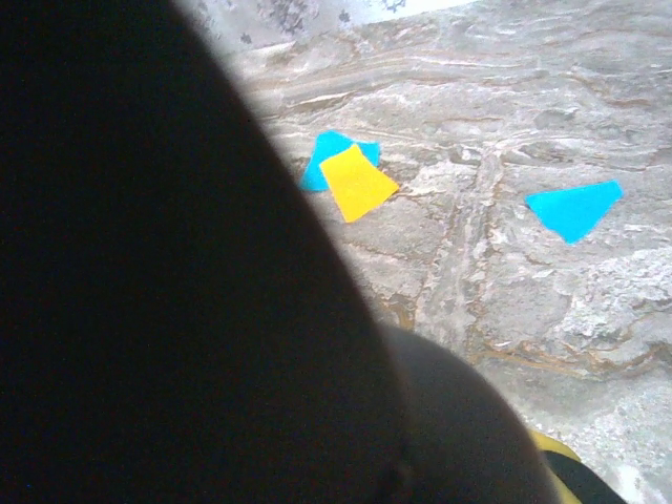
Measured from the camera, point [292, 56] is 18 in away.
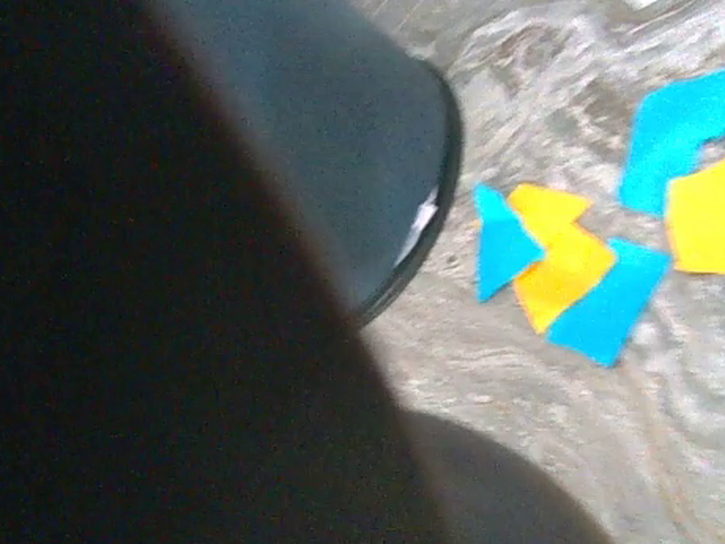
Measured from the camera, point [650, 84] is 12 in away.
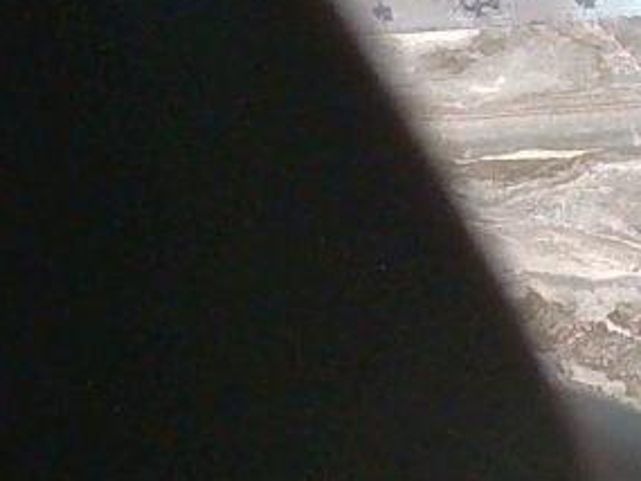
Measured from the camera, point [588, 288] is 14 in away.
